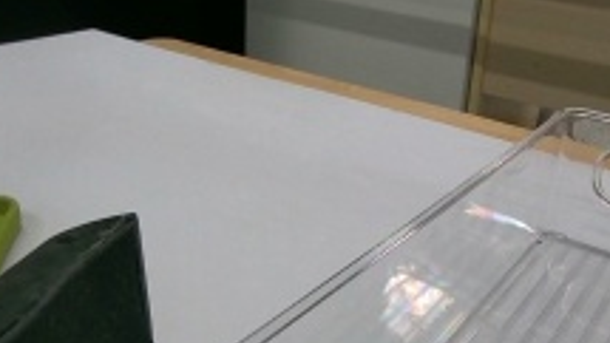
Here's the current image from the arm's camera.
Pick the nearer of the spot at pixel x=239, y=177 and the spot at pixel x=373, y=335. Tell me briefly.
It looks like the spot at pixel x=373, y=335 is nearer.

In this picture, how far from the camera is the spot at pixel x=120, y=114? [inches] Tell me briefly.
The depth is 19.3 inches.

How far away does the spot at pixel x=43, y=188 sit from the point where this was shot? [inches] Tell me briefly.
Depth: 14.7 inches.

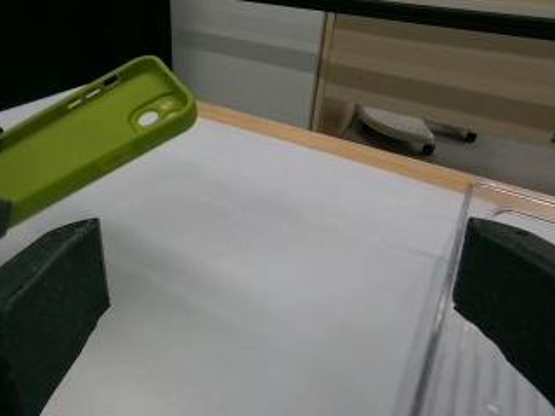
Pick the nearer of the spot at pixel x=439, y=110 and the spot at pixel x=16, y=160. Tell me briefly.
It looks like the spot at pixel x=16, y=160 is nearer.

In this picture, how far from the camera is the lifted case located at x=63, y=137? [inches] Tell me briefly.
The depth is 8.9 inches.

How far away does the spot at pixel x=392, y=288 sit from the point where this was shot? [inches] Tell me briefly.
Depth: 11.5 inches.

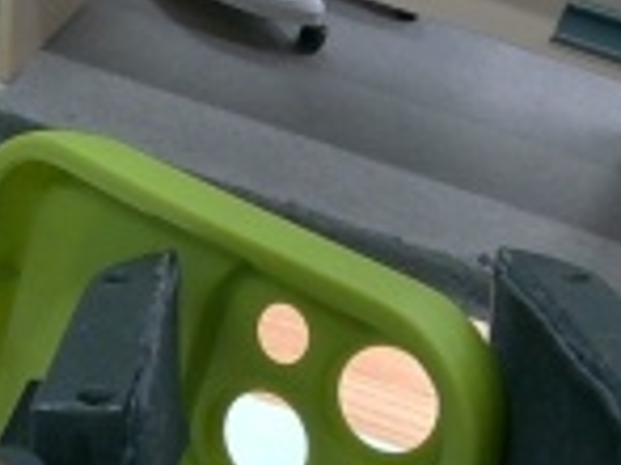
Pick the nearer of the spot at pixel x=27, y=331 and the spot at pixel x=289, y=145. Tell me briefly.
It looks like the spot at pixel x=27, y=331 is nearer.

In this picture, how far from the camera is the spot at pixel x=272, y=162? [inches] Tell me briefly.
The depth is 60.5 inches.

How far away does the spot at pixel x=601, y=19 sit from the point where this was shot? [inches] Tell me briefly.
Depth: 49.2 inches.

